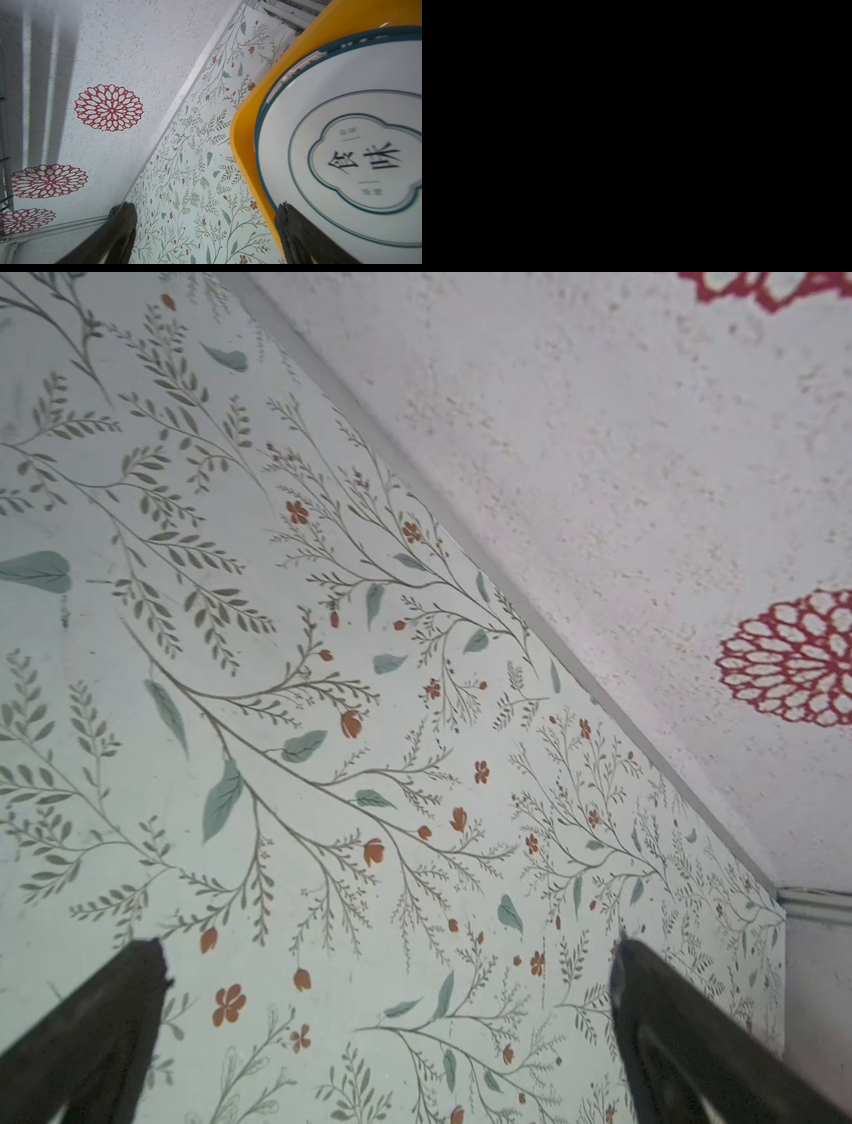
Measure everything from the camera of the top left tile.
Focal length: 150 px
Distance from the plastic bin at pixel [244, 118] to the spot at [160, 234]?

445 mm

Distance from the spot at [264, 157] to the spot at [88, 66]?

422 mm

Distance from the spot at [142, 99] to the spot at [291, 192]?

449 mm

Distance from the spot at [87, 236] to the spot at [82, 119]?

728 mm

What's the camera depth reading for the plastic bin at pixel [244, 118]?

214 mm

